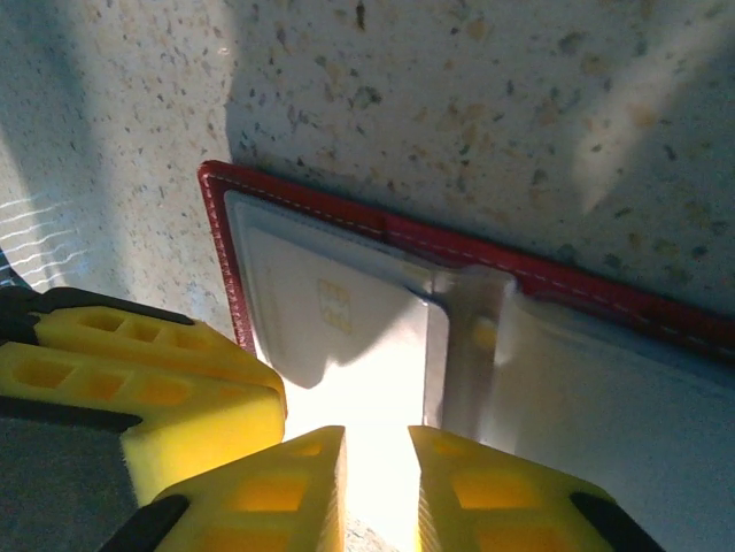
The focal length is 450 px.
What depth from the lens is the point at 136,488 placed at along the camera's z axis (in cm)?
8.6

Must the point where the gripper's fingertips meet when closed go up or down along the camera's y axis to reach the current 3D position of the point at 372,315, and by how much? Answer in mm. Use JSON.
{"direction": "up", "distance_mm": 27}

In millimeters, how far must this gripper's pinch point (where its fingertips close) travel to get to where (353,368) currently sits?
20

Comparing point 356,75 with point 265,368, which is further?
point 265,368

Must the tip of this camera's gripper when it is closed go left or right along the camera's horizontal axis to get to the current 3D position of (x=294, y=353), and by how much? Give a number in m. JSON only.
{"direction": "left", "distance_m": 0.022}

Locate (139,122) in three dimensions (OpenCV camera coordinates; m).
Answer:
(-0.070, -0.049, 0.137)

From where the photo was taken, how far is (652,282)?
5.9 centimetres

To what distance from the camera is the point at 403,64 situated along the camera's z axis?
69 mm

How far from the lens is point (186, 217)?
14.5cm

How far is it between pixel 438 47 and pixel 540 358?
49 millimetres

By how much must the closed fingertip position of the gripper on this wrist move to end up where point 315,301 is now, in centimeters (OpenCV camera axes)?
(-1.4, -3.0, 1.2)

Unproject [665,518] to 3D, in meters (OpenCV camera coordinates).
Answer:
(0.046, 0.037, 0.069)

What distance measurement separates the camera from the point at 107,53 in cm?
13.1

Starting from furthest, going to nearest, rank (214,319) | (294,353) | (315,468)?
(214,319) > (294,353) > (315,468)

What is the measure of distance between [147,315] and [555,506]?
0.114 metres

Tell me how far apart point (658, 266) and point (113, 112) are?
0.525ft

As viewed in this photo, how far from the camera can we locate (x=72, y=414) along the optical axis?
8.2 centimetres

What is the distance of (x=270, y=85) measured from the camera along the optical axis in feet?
0.299

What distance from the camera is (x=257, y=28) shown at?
0.283 feet

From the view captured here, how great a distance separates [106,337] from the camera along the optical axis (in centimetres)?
11.2

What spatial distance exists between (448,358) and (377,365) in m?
0.020

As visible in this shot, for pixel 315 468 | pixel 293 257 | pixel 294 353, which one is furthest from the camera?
pixel 294 353

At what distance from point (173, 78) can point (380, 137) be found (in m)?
0.068

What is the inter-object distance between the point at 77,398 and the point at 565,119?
97 millimetres

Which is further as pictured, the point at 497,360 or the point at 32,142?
the point at 32,142

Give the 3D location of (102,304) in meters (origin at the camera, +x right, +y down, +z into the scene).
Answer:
(-0.076, 0.007, 0.127)
